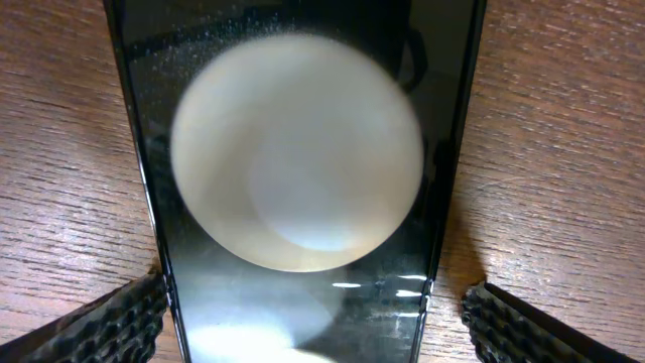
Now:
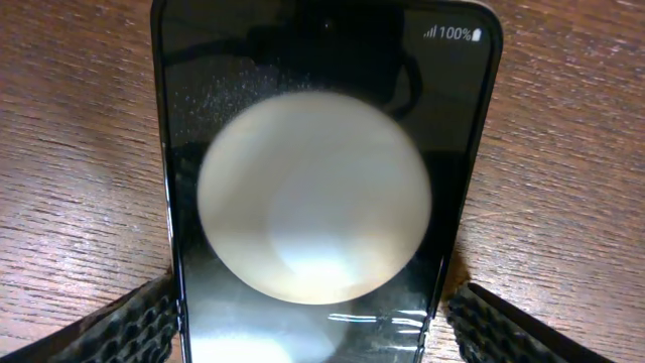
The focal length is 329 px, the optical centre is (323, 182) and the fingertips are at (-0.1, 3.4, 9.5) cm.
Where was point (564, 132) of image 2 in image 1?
[599, 87]
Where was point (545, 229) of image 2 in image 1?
[571, 195]
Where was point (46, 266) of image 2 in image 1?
[45, 238]
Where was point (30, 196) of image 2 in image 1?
[24, 162]
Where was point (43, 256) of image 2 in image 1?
[41, 227]
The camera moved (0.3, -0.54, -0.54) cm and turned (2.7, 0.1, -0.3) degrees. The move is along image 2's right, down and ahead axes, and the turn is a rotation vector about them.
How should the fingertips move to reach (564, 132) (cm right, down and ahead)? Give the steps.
In image 1: (599, 87)
Lens distortion: small
With the camera's turn undone = (599, 87) rotated by (-2.7, -0.1, 0.3) degrees = (595, 105)
Shift in x = 595 - 564 = 31 px
Pixels from centre = 595 - 323 = 272 px
Depth = (focal length * move right - pixels from centre * move ahead) / shift = (329 * 0.3 - 272 * (-0.54)) / 31 = (98.7 - (-146.88)) / 31 = 245.58 / 31 = 7.9 cm
Right of the camera = (x - centre x) * depth / focal length = (564 - 323) * 7.9 / 329 = 5.8 cm
Down from the camera = (y - centre y) * depth / focal length = (132 - 182) * 7.9 / 329 = -1.2 cm
Offset = (right, down, depth) - fingertips = (5.8, -1.2, 7.9) - (-0.1, 3.4, 9.5) = (5.9, -4.6, -1.6) cm
Would the fingertips close on that exact spot? no
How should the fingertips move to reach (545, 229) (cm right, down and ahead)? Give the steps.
In image 1: (571, 195)
Lens distortion: small
With the camera's turn undone = (571, 195) rotated by (-2.7, -0.1, 0.3) degrees = (571, 212)
Shift in x = 571 - 545 = 26 px
Pixels from centre = 571 - 323 = 248 px
Depth = (focal length * move right - pixels from centre * move ahead) / shift = (329 * 0.3 - 248 * (-0.54)) / 26 = (98.7 - (-133.92)) / 26 = 232.62 / 26 = 8.9 cm
Right of the camera = (x - centre x) * depth / focal length = (545 - 323) * 8.9 / 329 = 6.0 cm
Down from the camera = (y - centre y) * depth / focal length = (229 - 182) * 8.9 / 329 = 1.3 cm
Offset = (right, down, depth) - fingertips = (6.0, 1.3, 8.9) - (-0.1, 3.4, 9.5) = (6.1, -2.1, -0.6) cm
Would the fingertips close on that exact spot? no
